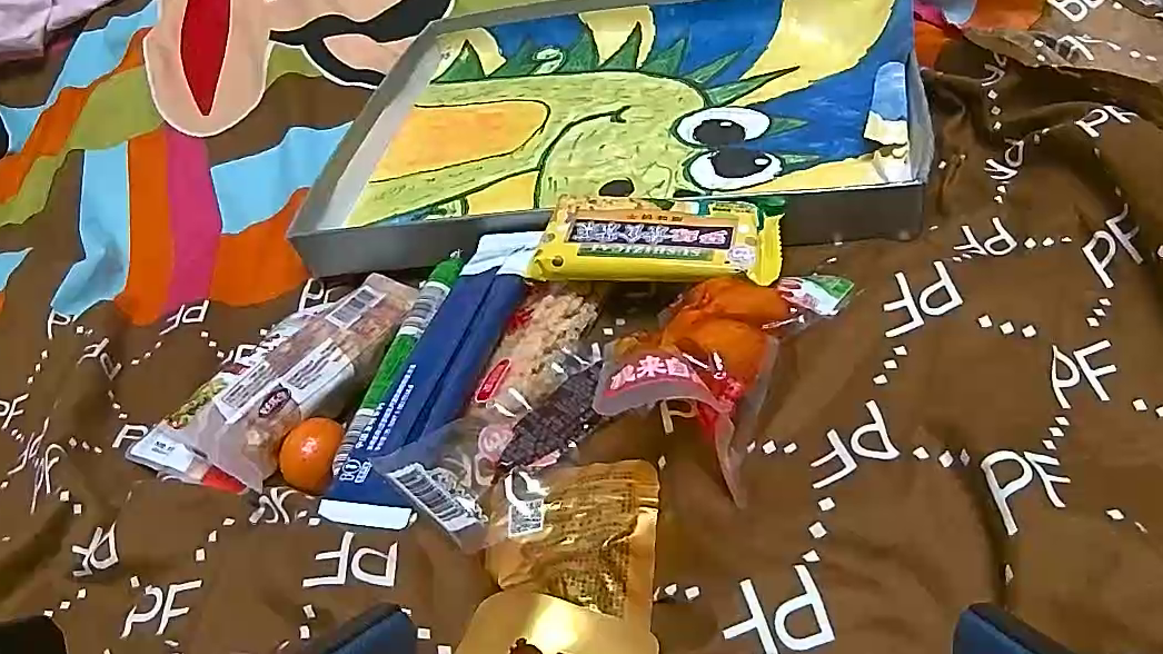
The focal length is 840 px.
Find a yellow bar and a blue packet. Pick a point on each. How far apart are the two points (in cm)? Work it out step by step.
Yellow bar: at (659, 238), depth ≈ 36.2 cm
Blue packet: at (418, 402), depth ≈ 33.4 cm
Difference across the image ≈ 12.3 cm
Depth difference = 36.2 - 33.4 = 2.8 cm
Straight-line distance = sqrt(difference across the image^2 + depth difference^2) = sqrt(12.3^2 + 2.8^2) = 12.6 cm
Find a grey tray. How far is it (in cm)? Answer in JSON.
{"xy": [319, 238], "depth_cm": 44.6}
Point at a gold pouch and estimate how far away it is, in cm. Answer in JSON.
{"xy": [569, 600], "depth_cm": 25.6}
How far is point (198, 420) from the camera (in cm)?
32.2
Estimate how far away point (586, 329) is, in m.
0.374
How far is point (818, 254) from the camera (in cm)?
39.3
